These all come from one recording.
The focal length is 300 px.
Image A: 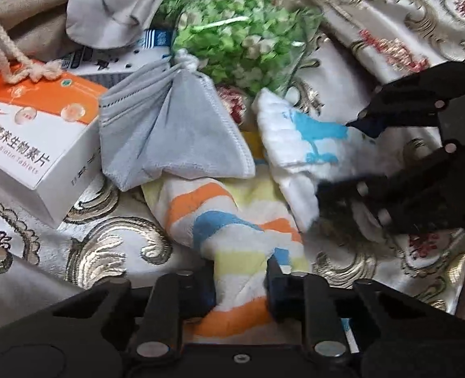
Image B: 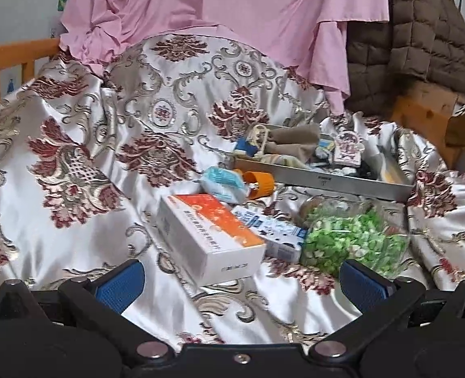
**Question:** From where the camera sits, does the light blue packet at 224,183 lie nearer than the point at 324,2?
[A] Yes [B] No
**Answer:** A

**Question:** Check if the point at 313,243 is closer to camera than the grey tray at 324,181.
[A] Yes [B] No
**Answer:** A

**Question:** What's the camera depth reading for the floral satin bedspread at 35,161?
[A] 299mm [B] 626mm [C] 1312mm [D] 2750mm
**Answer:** A

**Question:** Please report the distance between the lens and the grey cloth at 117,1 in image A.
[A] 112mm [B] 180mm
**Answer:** B

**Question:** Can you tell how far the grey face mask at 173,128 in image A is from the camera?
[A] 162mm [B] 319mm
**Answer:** A

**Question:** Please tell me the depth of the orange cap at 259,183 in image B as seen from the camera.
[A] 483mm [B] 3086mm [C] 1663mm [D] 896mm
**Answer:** A

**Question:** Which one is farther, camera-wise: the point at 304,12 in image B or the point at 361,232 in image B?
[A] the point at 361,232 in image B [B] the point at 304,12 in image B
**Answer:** B

